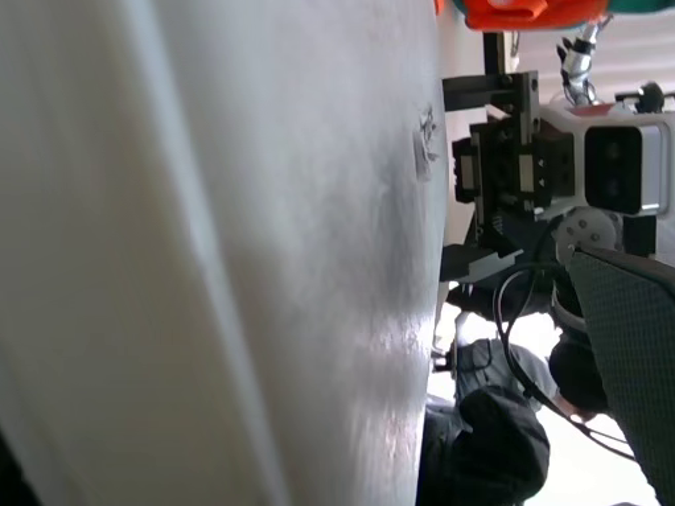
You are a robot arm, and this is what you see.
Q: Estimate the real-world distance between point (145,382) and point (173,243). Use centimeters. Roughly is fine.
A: 2 cm.
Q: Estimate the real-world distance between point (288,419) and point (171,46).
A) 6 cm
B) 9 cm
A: A)
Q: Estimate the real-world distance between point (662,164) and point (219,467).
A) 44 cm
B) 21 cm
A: B)
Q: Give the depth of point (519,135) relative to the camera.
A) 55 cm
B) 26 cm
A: B)
